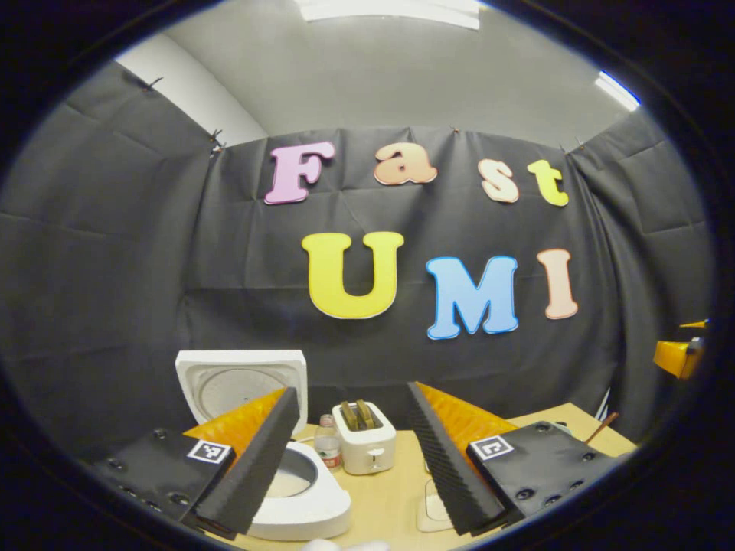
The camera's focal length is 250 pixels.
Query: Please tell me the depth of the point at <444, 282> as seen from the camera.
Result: 84.3 cm.
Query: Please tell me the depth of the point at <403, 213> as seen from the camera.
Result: 90.0 cm.
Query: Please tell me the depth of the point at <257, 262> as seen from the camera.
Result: 87.6 cm.
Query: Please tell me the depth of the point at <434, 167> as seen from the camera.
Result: 93.2 cm.
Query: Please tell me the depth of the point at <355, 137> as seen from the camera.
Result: 99.6 cm.
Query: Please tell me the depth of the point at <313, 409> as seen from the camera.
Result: 78.1 cm.
